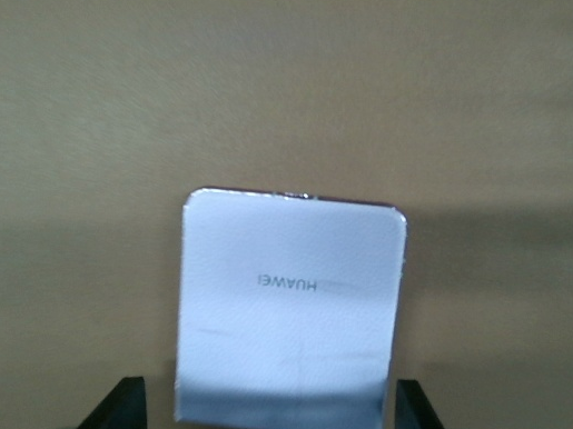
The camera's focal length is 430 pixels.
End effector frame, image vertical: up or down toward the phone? Up.
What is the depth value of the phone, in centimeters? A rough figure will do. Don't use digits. Fifteen centimetres.
